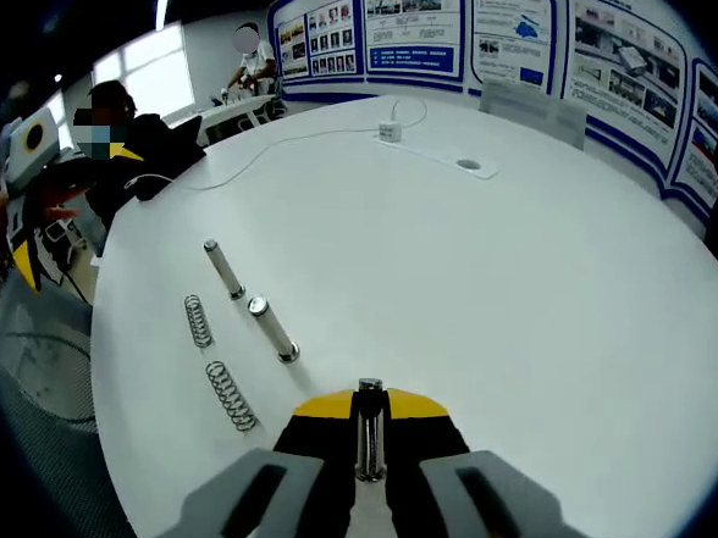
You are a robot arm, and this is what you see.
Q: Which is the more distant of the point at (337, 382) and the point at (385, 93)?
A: point at (385, 93)
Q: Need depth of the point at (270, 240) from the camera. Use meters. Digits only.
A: 0.262
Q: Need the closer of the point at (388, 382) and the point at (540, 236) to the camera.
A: point at (388, 382)
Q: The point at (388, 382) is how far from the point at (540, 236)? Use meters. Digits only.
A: 0.234
